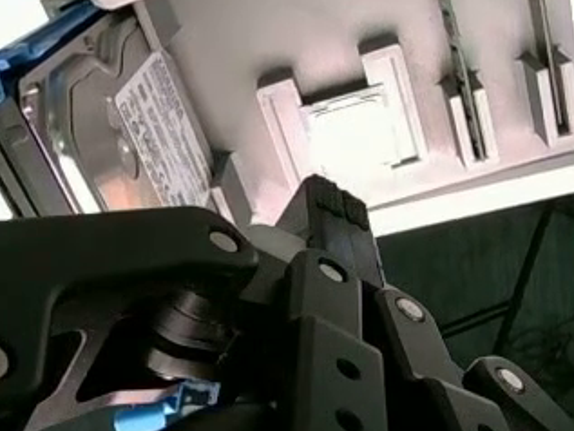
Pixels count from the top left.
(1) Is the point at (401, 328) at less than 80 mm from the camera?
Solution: no
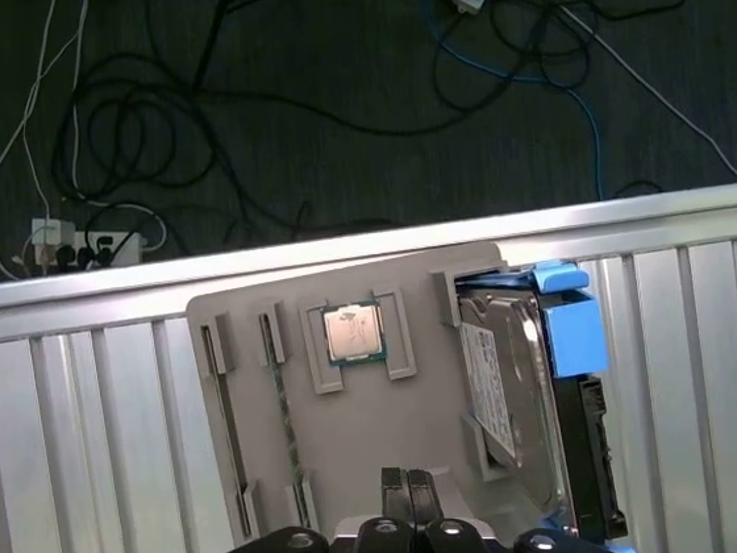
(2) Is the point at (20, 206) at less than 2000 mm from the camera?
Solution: yes
